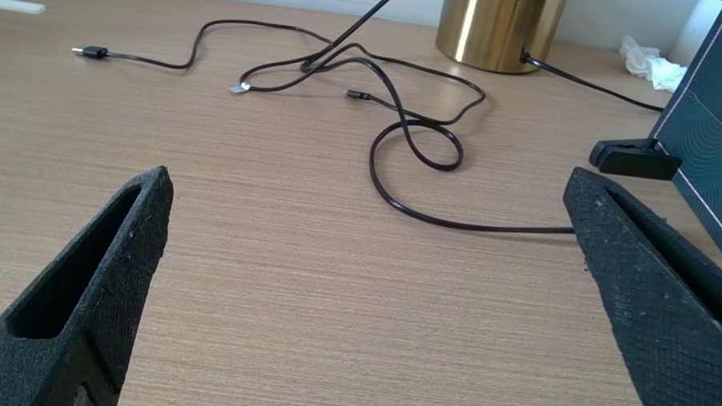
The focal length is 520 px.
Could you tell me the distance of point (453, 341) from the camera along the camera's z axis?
0.257m

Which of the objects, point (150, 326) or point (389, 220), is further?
point (389, 220)

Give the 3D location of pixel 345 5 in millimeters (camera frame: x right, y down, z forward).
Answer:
(-19, -227, 586)

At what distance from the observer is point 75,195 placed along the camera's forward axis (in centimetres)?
30.2

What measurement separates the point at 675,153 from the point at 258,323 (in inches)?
13.59

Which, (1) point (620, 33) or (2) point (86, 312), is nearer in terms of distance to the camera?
(2) point (86, 312)

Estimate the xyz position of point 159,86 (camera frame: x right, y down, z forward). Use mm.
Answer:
(-167, -96, 414)

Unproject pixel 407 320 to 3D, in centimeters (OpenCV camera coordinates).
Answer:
(2.3, 6.0, 26.4)

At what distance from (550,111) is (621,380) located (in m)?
0.269

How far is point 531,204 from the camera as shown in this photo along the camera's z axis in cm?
35.5

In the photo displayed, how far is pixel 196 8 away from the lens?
0.552 m

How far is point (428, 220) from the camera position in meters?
0.322

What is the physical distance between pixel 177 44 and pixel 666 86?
0.477 metres

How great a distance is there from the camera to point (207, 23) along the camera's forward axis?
1.721ft

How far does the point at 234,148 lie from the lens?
0.362 meters

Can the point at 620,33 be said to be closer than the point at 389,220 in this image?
No

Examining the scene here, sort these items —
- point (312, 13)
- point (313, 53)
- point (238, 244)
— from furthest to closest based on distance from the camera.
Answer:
point (312, 13), point (313, 53), point (238, 244)

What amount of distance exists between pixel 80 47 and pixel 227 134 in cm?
19.8

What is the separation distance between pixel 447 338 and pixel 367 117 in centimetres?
21.0

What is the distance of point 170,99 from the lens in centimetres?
40.1

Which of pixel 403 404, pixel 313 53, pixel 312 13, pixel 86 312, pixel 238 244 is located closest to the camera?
pixel 86 312

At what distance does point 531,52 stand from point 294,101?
9.40 inches

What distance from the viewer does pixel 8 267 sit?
255 millimetres
